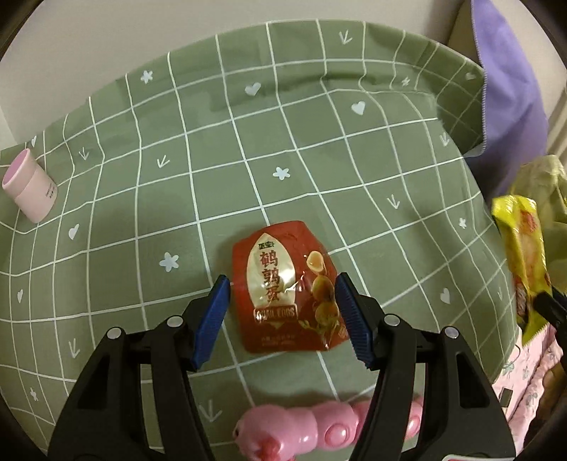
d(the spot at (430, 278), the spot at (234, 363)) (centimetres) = 15.9
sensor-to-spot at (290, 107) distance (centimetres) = 18.6
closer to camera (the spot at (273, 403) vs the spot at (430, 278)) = spot at (273, 403)
